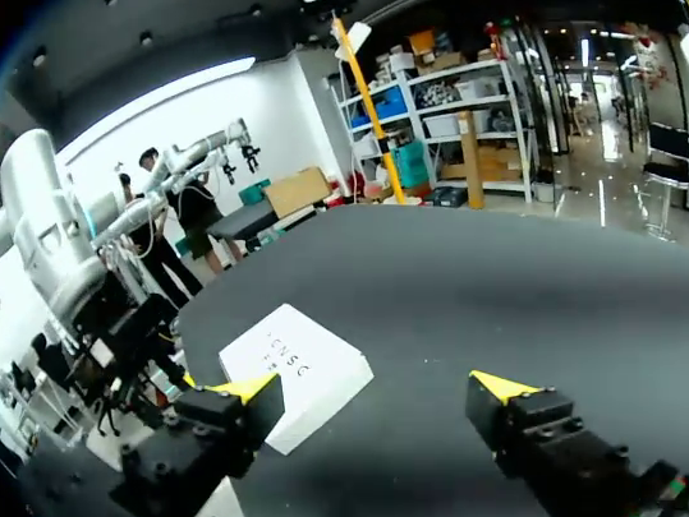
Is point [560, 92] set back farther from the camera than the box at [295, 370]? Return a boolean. true
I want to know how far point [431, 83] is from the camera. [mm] approx. 2312 mm
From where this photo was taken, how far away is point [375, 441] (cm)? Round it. approx. 22 cm
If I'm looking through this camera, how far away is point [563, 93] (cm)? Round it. approx. 302 cm
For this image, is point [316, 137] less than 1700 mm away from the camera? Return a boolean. false
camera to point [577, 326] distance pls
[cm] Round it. approx. 22 cm
